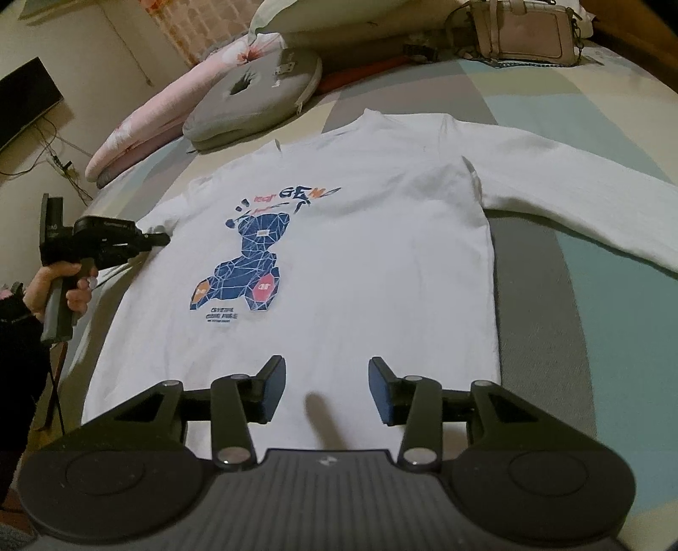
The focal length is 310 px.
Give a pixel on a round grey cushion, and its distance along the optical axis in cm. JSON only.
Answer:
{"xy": [254, 93], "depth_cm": 52.1}

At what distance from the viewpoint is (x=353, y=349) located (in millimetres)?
196

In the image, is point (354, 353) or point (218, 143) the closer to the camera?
point (354, 353)

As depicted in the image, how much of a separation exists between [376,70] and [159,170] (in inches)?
23.92

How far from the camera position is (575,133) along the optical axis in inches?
9.32

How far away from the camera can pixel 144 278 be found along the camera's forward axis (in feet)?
1.221

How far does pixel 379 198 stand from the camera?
27.0 cm

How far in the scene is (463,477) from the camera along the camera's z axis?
4.7cm

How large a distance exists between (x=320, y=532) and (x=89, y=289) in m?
0.403

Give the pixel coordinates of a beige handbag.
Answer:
(526, 30)

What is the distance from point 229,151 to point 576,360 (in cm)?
60.9

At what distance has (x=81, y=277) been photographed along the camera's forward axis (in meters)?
0.302

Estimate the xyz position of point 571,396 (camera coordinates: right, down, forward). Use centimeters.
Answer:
(13.3, 5.8, 12.6)

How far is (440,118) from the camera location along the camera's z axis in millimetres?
315

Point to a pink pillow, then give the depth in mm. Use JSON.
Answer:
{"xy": [148, 118], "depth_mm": 832}

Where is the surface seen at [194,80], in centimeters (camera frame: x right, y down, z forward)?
(-38.5, -60.7, 70.8)

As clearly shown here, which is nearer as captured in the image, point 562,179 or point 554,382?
point 554,382

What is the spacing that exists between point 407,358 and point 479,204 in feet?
0.416

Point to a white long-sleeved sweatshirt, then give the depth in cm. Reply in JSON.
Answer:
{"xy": [360, 254], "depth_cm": 24.1}

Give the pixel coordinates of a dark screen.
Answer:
[25,101]

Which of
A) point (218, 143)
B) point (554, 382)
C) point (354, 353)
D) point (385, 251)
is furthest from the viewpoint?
point (218, 143)

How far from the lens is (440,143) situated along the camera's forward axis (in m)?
0.289
